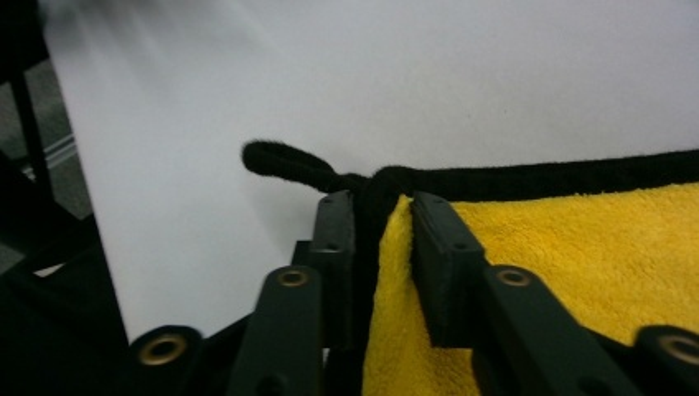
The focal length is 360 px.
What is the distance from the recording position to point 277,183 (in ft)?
0.527

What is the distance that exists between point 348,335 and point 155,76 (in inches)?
8.07

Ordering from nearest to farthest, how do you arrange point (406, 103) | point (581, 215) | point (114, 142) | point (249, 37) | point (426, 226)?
point (426, 226), point (581, 215), point (406, 103), point (114, 142), point (249, 37)

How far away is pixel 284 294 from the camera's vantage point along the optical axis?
63 mm

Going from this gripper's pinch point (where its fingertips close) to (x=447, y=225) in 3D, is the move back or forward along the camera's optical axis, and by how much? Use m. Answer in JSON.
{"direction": "back", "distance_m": 0.030}

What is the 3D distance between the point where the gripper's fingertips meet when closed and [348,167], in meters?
0.051

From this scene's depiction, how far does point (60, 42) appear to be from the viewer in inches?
9.73

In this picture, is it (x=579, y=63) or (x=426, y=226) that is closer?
(x=426, y=226)

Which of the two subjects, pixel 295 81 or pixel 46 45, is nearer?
pixel 295 81

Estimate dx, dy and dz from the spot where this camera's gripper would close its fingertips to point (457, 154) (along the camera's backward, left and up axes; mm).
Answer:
(-40, -37, 25)

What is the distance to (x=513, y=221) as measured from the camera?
110 mm

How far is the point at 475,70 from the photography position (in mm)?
173

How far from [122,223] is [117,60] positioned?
0.404ft

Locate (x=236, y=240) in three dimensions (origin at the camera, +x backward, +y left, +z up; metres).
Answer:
(-0.151, 0.047, -0.018)

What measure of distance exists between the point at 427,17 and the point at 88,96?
0.204 metres

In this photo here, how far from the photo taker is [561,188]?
114mm

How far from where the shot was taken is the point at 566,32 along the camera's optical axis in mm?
174

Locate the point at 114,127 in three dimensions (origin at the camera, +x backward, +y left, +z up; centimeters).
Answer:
(-19.7, 12.9, 3.9)

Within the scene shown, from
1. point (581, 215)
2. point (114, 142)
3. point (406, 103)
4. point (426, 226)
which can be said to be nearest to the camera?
point (426, 226)

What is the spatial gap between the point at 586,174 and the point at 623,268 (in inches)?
1.24

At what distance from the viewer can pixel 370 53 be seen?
19.0cm

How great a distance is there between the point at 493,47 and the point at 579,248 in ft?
0.388

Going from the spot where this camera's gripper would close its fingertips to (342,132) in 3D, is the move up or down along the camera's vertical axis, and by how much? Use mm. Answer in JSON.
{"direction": "up", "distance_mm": 37}

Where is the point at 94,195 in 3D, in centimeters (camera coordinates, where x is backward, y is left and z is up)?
(-17.6, 12.5, 0.1)

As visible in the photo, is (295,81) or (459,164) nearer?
(459,164)

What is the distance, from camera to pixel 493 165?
147 millimetres

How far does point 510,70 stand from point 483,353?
0.145m
